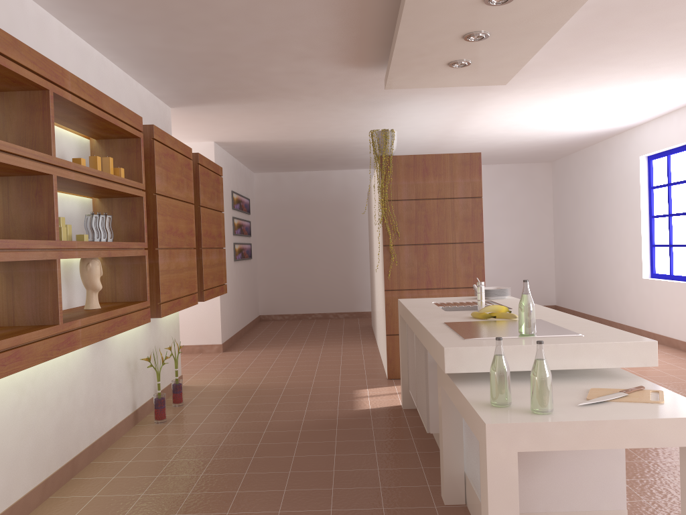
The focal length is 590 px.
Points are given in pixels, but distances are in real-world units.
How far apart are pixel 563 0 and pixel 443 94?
2.32 m

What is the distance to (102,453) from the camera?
3.60m

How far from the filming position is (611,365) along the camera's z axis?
2289 mm

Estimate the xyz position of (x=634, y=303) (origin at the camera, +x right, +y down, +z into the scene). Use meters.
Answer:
(3.55, 0.56, 7.24)

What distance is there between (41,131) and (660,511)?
3065mm

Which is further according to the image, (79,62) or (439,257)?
(439,257)

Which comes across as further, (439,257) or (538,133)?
(538,133)

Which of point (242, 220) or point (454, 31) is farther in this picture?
point (242, 220)

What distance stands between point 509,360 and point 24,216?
79.2 inches

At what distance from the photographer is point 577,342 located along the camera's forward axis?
230 cm

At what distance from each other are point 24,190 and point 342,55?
7.69ft

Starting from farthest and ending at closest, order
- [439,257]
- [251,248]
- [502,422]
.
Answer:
1. [251,248]
2. [439,257]
3. [502,422]

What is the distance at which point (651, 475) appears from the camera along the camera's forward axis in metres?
2.98

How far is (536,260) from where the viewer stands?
1000 cm

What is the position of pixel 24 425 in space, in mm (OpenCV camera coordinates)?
(-1495, 788, 2788)

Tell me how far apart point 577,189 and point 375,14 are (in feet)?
21.3

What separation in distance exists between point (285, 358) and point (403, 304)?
9.36ft

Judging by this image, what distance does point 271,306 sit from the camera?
10058 mm

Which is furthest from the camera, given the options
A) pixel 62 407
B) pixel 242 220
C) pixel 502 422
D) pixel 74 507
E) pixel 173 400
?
pixel 242 220

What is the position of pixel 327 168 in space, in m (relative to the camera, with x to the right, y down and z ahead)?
(-0.25, -1.46, 9.76)

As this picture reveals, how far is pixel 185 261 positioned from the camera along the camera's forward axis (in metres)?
4.27

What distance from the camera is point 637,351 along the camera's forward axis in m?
2.29

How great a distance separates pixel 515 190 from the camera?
9979 millimetres
